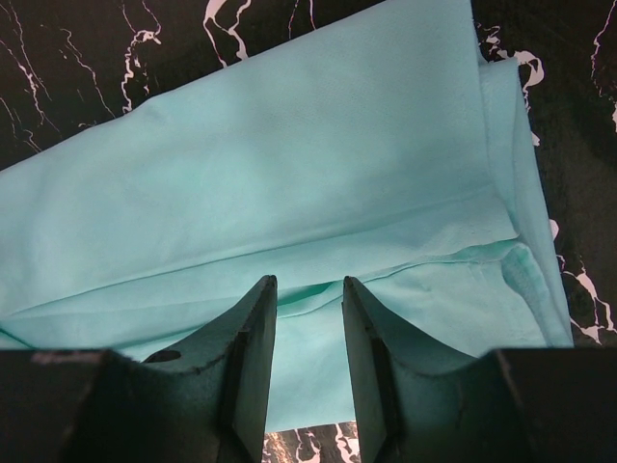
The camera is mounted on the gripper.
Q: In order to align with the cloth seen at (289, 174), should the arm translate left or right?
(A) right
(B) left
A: B
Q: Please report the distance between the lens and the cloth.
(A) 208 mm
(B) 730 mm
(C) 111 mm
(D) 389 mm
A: A
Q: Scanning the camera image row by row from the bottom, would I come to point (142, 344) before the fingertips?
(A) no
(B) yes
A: B
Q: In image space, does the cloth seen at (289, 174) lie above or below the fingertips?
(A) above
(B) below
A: A
